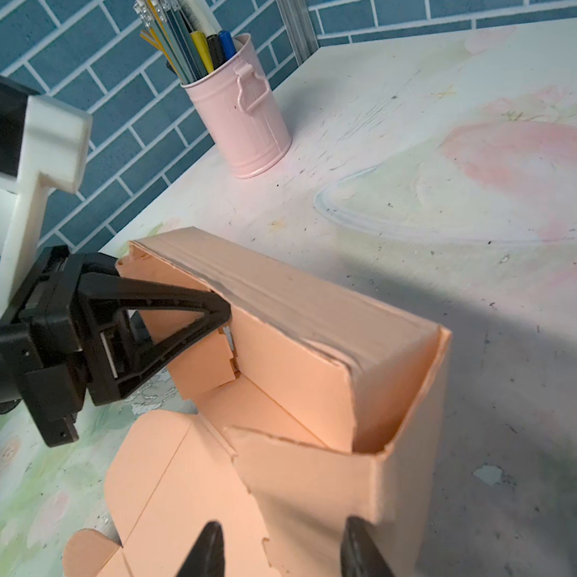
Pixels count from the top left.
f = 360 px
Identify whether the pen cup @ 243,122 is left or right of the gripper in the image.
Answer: left
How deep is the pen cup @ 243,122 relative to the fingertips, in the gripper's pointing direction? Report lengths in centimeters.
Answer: 42.3 cm
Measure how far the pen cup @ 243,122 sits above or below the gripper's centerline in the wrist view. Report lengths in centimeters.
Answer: up 10.4 cm
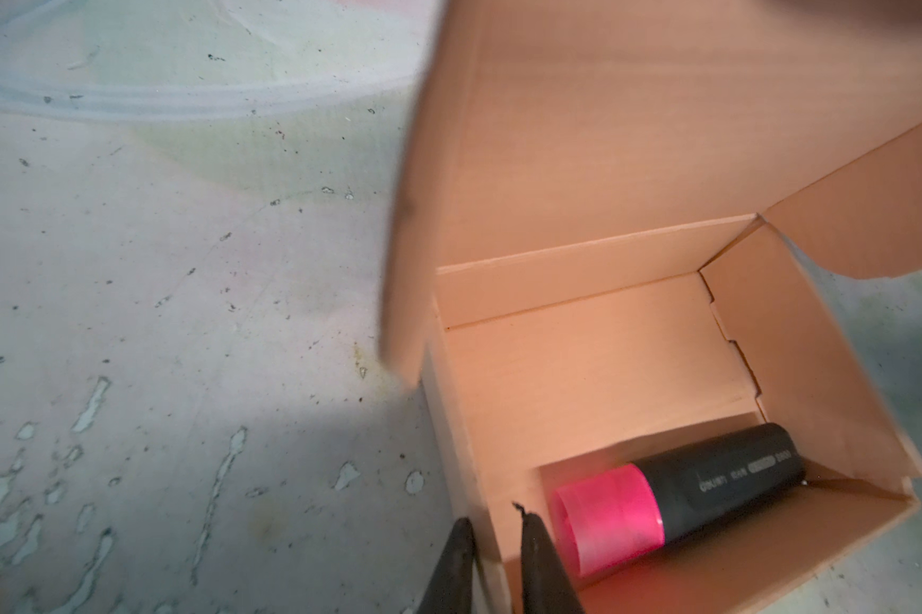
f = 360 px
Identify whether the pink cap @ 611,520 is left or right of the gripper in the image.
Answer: right
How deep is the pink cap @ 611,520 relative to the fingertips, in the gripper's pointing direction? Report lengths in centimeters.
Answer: 1.5 cm
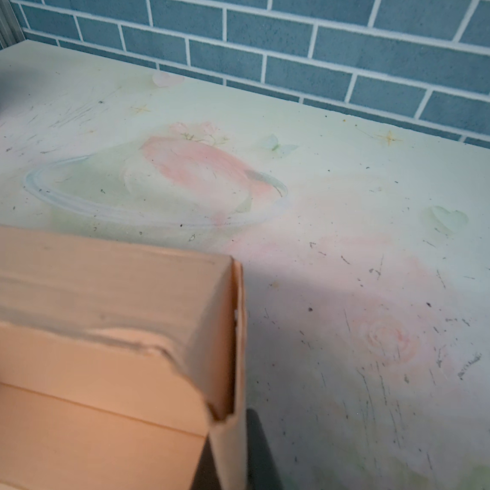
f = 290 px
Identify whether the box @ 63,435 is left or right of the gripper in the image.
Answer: left
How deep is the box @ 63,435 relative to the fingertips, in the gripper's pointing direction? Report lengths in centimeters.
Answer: 4.4 cm
